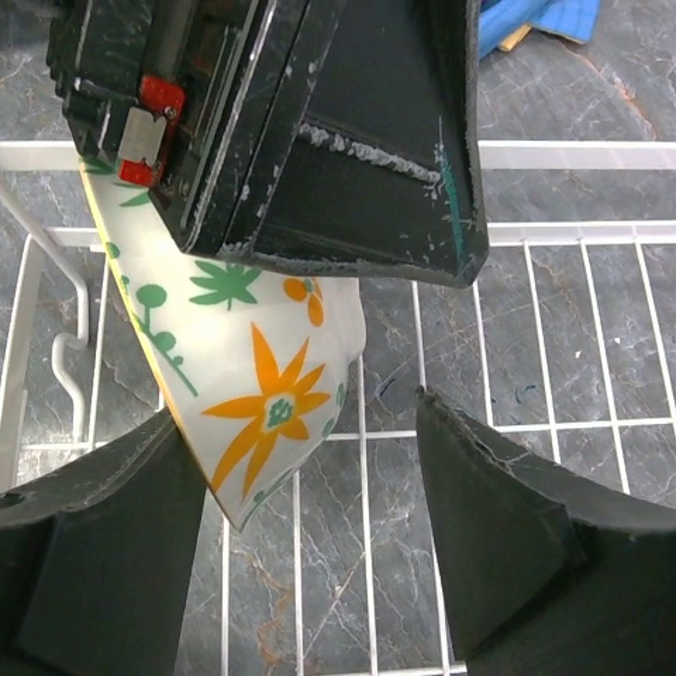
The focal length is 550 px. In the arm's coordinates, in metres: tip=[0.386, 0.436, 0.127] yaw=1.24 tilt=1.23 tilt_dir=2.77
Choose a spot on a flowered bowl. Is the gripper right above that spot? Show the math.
Flowered bowl: pixel (251, 348)
Going straight down, the gripper lands at: (314, 401)
Error right in the picture ≈ -0.016 m
Error up in the picture ≈ 0.004 m
Picture right, in the arm's axes = (cos(yaw), sin(yaw)) = (cos(1.24), sin(1.24)) = (0.325, 0.946)
Picture up, in the arm's axes = (-sin(yaw), cos(yaw)) = (-0.946, 0.325)
Move = error right × picture right + error up × picture up = -0.016 × (0.325, 0.946) + 0.004 × (-0.946, 0.325) = (-0.009, -0.014) m
Target = tip + move = (0.386, 0.436) + (-0.009, -0.014) = (0.377, 0.422) m
Distance to move = √((-0.009)² + (-0.014)²) = 0.017 m
Lined up (within 0.02 m)? 0.017 < 0.02, so yes
